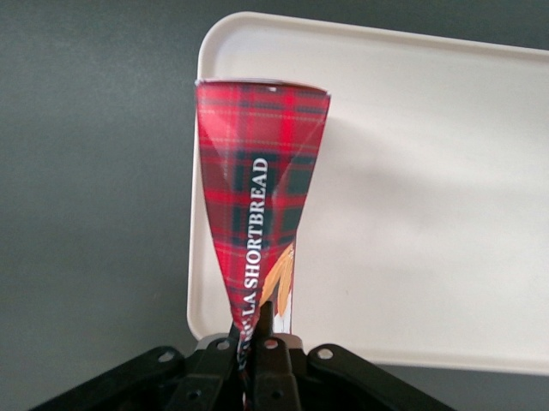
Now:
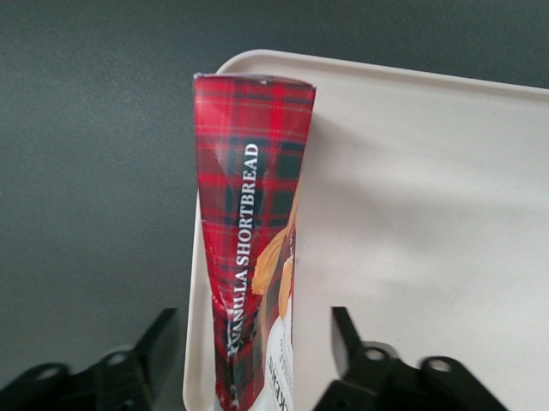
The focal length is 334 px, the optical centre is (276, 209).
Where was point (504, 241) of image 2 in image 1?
[462, 181]
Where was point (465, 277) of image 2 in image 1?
[428, 214]
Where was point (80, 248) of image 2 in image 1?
[94, 193]
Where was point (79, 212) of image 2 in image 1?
[92, 161]
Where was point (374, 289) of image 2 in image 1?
[349, 225]
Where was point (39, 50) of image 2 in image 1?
[52, 15]
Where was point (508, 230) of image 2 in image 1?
[465, 172]
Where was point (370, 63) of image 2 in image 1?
[342, 23]
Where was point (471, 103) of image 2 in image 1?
[432, 57]
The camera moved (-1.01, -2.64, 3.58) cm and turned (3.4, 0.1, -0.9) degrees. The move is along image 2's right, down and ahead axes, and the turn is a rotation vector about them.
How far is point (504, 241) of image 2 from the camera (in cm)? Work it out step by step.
In image 1: (462, 181)
Lens distortion: small
Without the rotation = (462, 181) rotated by (-3.4, -0.1, 0.9) degrees = (461, 204)
Parallax in x = 461 - 504 = -43 px
Pixels from centre = 461 - 276 = 185 px
Depth = (focal length * move right - pixels from centre * move ahead) / parallax = (334 * (-1.01) - 185 * 3.58) / (-43) = (-337.34 - 662.3) / (-43) = -999.64 / (-43) = 23.2 cm
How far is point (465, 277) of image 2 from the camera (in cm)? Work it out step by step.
In image 1: (428, 214)
Lens distortion: small
Without the rotation = (428, 214) rotated by (-3.4, -0.1, 0.9) degrees = (427, 236)
Parallax in y = 236 - 277 = -41 px
Pixels from centre = 236 - 209 = 27 px
Depth = (focal length * move down - pixels from centre * move ahead) / parallax = (334 * (-2.64) - 27 * 3.58) / (-41) = (-881.76 - 96.66) / (-41) = -978.42 / (-41) = 23.9 cm
